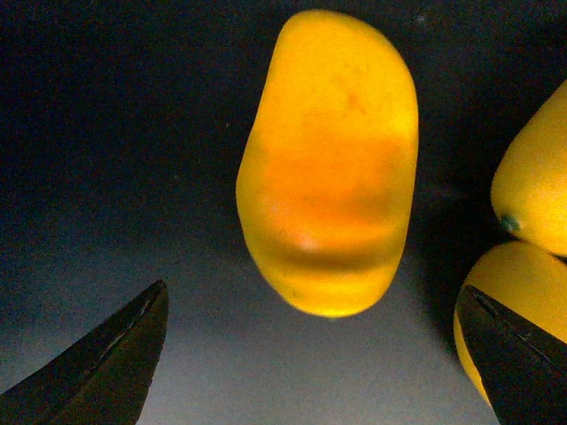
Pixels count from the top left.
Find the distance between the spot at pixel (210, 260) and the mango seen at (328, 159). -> 0.075 m
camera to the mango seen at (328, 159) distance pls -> 0.110 m
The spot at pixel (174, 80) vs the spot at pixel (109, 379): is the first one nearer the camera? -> no
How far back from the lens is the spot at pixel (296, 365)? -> 0.156 m
